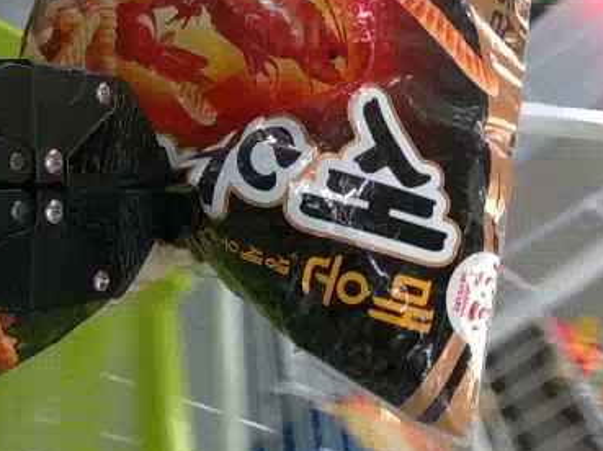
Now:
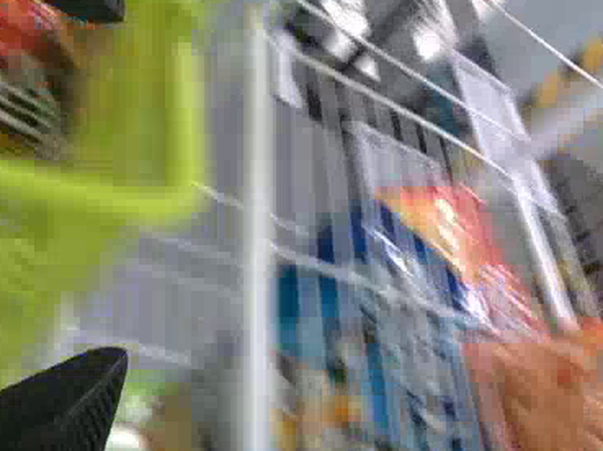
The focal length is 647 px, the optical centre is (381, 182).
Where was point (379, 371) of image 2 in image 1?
out of view
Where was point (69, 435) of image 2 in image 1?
on the gripper
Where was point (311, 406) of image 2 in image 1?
out of view
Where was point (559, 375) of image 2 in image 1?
out of view
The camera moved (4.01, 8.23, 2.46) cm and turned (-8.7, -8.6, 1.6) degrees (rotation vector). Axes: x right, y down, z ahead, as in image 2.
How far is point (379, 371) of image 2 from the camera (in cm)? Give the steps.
In image 1: out of view, so can't triangulate
Estimated depth ≈ 40.2 cm
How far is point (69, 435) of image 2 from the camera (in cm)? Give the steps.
In image 1: it moves with the camera, so can't triangulate
Estimated depth ≈ 13.2 cm
